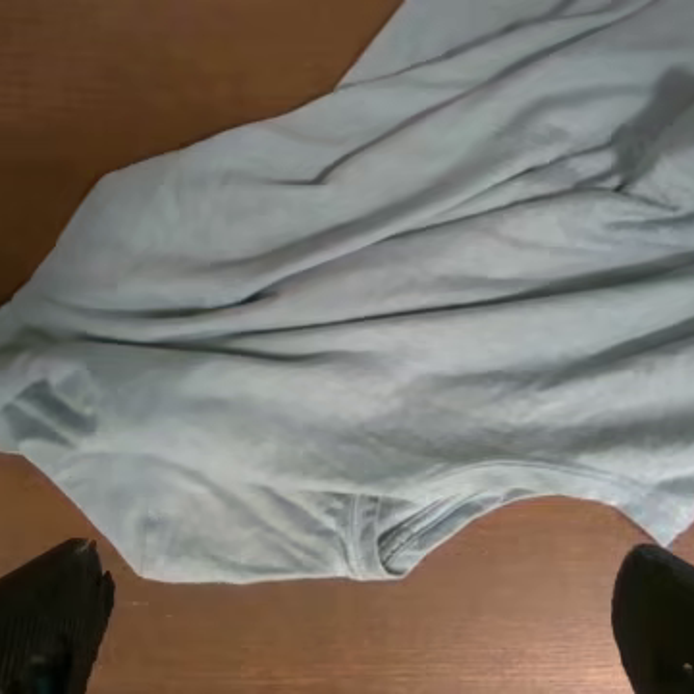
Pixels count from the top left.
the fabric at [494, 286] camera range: 39 centimetres
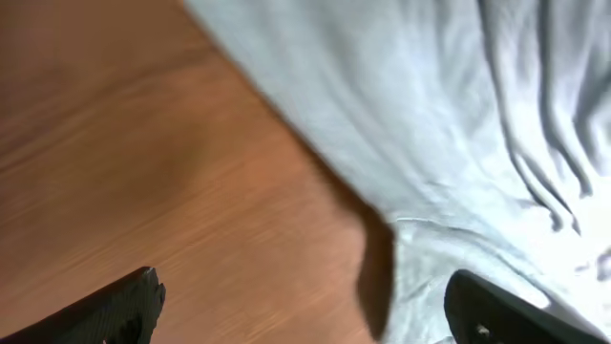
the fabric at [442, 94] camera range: 21 centimetres
